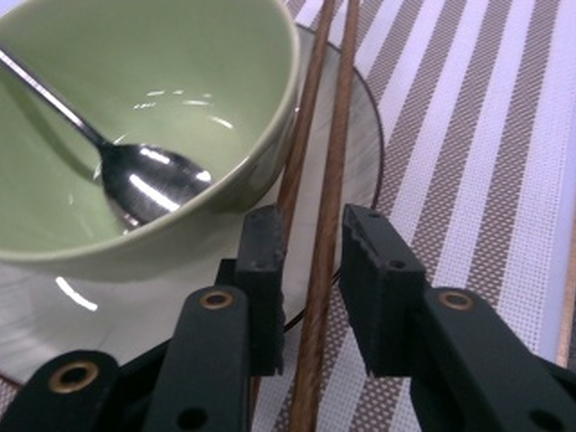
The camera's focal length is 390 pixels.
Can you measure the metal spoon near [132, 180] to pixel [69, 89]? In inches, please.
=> Estimated: 2.4 inches.
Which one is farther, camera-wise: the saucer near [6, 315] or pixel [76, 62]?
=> The farther one is pixel [76, 62].
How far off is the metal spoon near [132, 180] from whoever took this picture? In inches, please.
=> Estimated at 5.5 inches.
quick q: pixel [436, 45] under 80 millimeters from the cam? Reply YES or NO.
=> NO.
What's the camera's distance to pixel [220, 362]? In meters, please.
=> About 0.056 meters from the camera.
